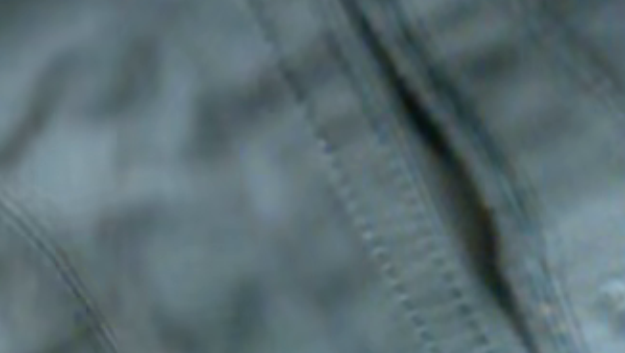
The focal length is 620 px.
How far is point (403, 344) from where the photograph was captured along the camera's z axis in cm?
14.5

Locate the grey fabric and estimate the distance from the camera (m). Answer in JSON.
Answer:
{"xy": [68, 196], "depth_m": 0.123}

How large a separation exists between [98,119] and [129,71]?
0.47 inches

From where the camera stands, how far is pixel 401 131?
144 millimetres

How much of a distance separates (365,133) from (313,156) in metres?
0.013

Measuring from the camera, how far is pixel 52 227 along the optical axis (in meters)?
0.122

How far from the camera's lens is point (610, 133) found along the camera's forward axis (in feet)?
0.523

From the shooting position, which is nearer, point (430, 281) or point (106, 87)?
point (106, 87)

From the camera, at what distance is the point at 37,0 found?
118 millimetres

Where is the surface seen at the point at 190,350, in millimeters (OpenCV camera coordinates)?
(-26, 38, 131)

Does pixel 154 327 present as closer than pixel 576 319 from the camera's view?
Yes

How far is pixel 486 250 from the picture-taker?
150 millimetres

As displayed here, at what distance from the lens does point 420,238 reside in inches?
5.72

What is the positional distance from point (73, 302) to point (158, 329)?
0.061 feet

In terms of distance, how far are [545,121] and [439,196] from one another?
3.2 cm

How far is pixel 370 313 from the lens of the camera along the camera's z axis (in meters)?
0.143

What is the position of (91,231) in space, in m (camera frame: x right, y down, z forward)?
(-0.046, 0.011, 0.125)
